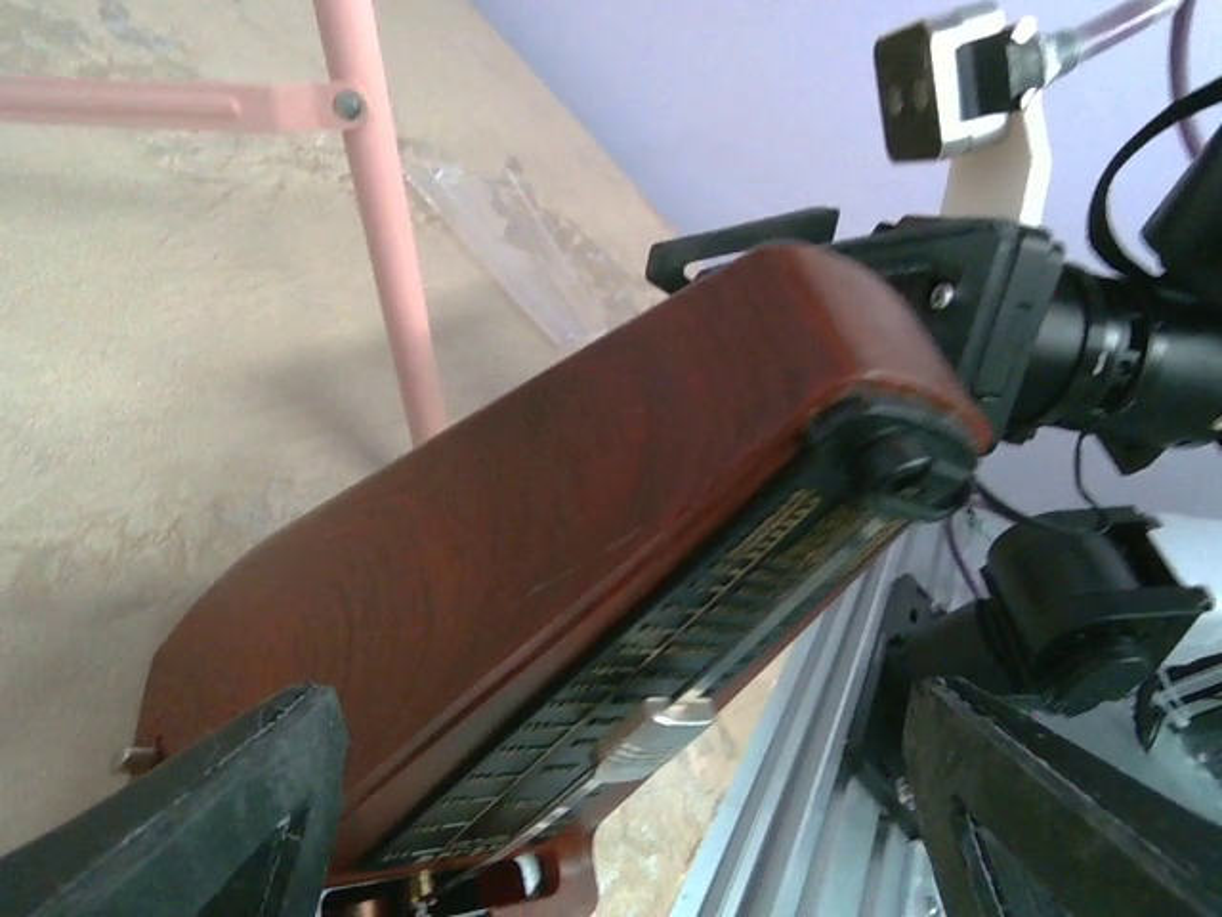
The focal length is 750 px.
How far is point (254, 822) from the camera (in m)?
0.074
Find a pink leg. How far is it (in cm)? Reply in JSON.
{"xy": [379, 205], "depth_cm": 20.2}
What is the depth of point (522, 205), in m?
0.501
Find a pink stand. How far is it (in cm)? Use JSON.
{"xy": [350, 104], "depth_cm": 18.2}
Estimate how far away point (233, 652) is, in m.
0.150
